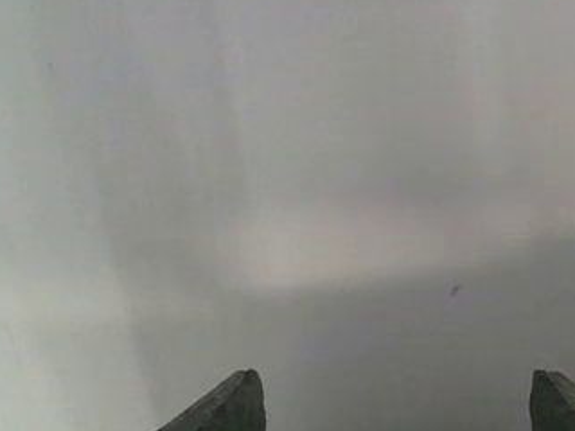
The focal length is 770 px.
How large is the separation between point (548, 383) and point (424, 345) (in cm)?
3.3

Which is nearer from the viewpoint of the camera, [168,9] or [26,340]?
[168,9]

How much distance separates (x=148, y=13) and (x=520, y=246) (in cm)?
8.0

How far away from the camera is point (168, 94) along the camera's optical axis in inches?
5.74

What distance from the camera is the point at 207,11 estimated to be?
0.14m

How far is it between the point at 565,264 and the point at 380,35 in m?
0.06

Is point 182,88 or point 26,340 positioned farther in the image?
point 26,340

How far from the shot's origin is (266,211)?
0.495 feet

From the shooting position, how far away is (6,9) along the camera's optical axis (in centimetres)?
14.5

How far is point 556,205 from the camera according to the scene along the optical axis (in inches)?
5.66

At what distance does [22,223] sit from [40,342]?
26 millimetres

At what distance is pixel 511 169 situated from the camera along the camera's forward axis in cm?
14.3

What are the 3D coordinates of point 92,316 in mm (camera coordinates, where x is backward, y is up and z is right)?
(-162, -21, -39)

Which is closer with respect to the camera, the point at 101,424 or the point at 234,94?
the point at 234,94

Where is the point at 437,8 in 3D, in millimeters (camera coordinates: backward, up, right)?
(-136, 36, 26)

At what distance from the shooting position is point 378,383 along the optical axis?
0.16 m

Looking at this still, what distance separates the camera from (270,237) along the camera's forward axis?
0.501 ft

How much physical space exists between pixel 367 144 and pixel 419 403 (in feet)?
0.19

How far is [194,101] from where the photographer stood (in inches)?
5.74

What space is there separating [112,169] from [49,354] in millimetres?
43

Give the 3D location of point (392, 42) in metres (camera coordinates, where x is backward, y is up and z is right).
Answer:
(-0.138, 0.030, 0.019)
